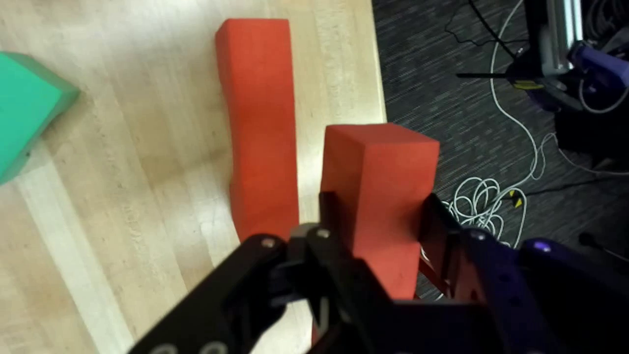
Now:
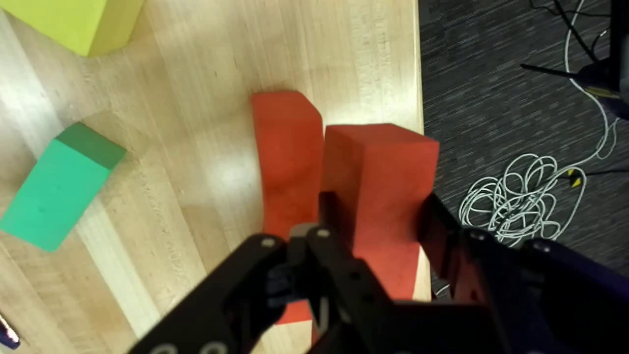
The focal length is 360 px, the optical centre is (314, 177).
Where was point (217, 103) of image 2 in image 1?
[179, 42]
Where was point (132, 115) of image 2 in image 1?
[88, 50]
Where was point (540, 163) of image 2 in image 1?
[484, 186]
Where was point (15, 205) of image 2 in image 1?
out of view
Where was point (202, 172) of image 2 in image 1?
[163, 117]
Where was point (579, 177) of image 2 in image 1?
[519, 197]
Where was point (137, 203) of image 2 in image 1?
[90, 152]
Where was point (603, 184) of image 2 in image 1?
[541, 203]
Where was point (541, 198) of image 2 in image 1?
[490, 220]
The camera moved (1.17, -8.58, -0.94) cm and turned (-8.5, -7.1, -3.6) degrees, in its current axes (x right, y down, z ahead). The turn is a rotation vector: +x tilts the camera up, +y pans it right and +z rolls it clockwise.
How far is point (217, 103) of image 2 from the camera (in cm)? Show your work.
Match in image 1: (179, 42)
Lens distortion: small
Without the rotation = (179, 42) rotated by (8.5, 7.1, 3.6) degrees = (231, -24)
Parallax in y = -24 - 103 = -127 px
Pixels from centre = -24 - 177 = -201 px
Depth = (focal length · move down - pixels from centre · move ahead) / parallax = (360 · (-8.58) - (-201) · (-0.94)) / (-127) = (-3088.8 - 188.94) / (-127) = -3277.74 / (-127) = 25.8 cm
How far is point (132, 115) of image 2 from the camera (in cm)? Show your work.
Match in image 1: (88, 50)
Lens distortion: small
Without the rotation = (88, 50) rotated by (8.5, 7.1, 3.6) degrees = (143, -16)
Parallax in y = -16 - 115 = -131 px
Pixels from centre = -16 - 177 = -193 px
Depth = (focal length · move down - pixels from centre · move ahead) / parallax = (360 · (-8.58) - (-193) · (-0.94)) / (-131) = (-3088.8 - 181.42) / (-131) = -3270.22 / (-131) = 25.0 cm
